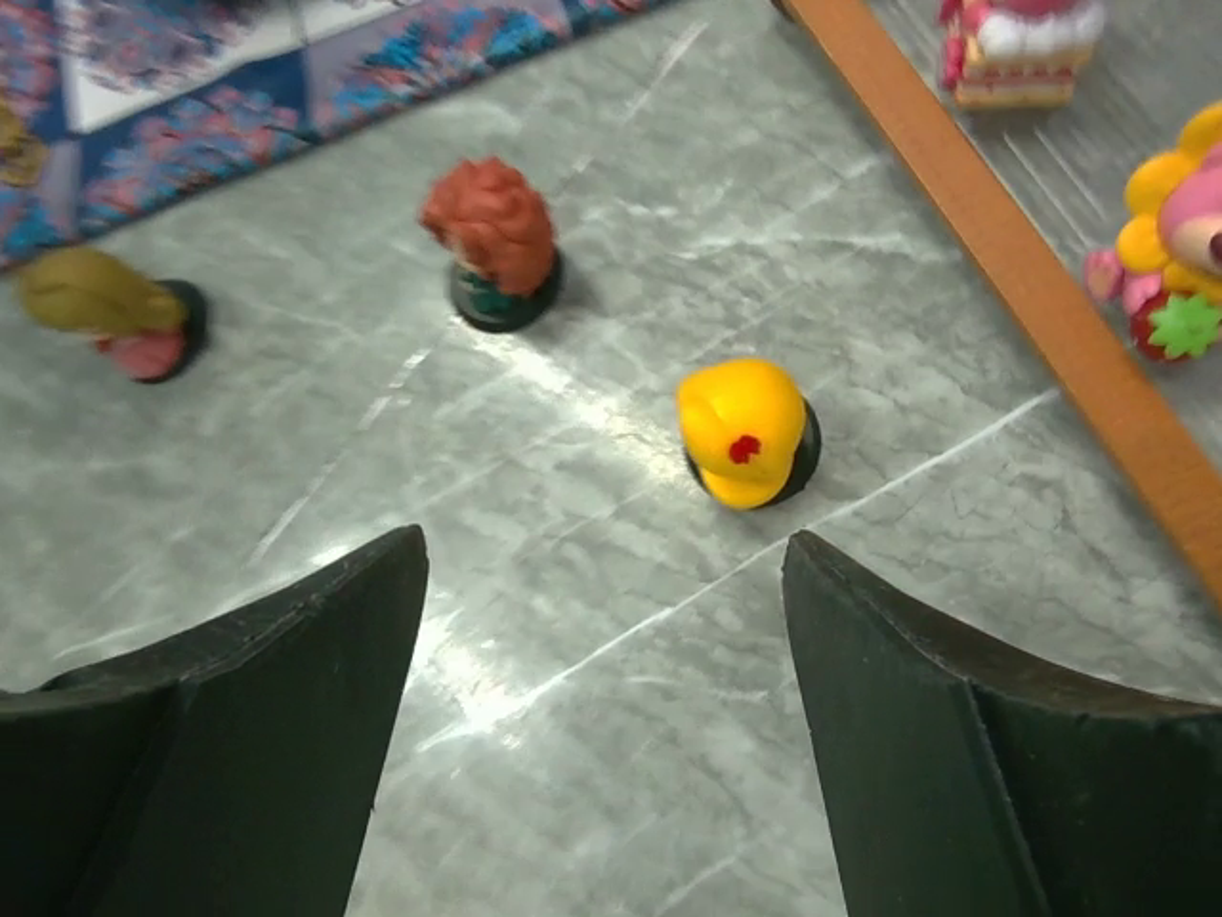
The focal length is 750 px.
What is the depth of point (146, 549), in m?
0.292
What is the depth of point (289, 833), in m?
0.092
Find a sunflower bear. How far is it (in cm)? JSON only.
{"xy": [1159, 268], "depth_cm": 20.8}
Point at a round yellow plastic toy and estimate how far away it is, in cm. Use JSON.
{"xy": [749, 428], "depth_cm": 20.4}
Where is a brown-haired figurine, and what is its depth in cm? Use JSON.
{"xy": [482, 211], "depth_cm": 23.8}
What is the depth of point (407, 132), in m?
0.317
